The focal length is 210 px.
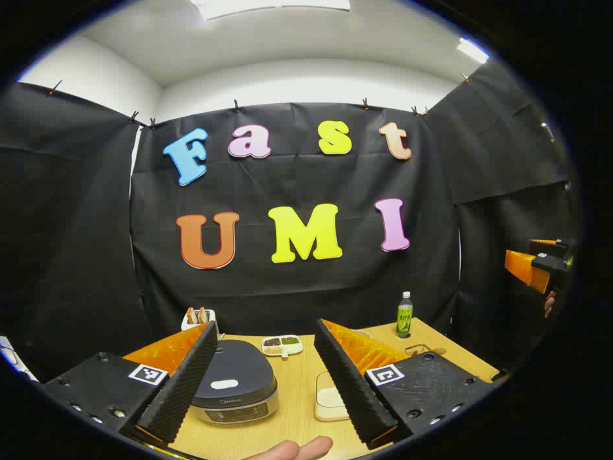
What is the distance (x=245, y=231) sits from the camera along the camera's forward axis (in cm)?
95.4

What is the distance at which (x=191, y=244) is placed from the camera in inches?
36.17

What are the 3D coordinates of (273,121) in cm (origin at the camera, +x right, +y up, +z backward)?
(-16.1, 70.4, -103.8)

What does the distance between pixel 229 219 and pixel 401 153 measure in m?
1.00

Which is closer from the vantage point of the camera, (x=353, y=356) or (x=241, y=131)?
(x=353, y=356)

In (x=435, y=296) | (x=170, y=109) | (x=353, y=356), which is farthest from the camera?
(x=170, y=109)

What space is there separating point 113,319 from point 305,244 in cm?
107.8

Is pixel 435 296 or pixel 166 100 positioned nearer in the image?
pixel 435 296

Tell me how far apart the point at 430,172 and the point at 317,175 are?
0.63 meters

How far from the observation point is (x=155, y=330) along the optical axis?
816 mm

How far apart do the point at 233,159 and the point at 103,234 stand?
0.82m

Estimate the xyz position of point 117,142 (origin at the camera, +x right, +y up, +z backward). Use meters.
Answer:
(-1.051, 0.604, -0.722)

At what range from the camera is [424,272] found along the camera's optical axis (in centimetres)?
89.7

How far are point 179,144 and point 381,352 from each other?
1.34 meters

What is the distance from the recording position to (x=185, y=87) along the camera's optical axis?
112.2 cm

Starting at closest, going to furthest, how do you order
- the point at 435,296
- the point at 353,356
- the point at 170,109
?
the point at 353,356
the point at 435,296
the point at 170,109

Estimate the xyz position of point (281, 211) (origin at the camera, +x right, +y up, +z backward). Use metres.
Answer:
(-0.116, 0.100, -0.978)

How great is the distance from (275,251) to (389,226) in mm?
564

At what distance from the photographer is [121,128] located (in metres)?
0.73

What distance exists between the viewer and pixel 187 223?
93.0 centimetres

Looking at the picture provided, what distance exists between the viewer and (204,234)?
3.068 ft

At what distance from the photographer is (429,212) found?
0.94m
